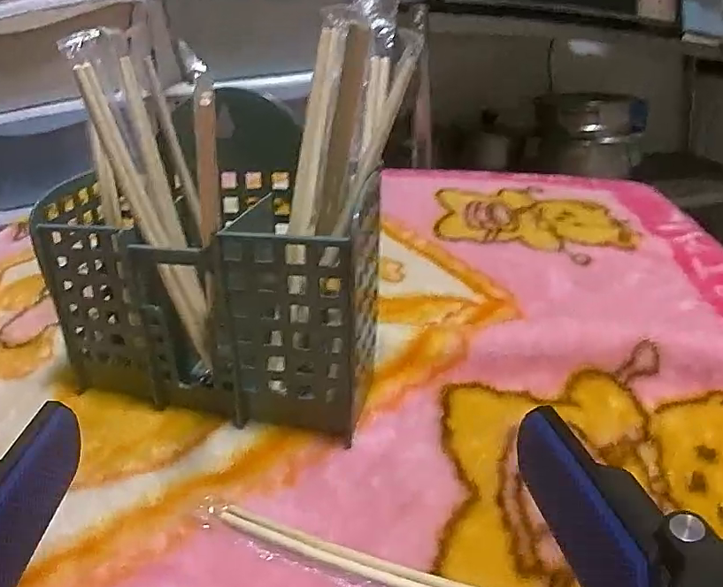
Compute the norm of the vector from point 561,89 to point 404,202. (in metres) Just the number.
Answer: 0.973
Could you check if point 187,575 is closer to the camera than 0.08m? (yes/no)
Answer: No
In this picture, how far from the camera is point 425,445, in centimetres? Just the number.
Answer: 26.2
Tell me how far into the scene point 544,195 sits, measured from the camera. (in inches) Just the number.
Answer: 24.1
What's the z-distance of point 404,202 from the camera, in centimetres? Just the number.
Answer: 59.5
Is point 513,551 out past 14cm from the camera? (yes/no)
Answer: Yes
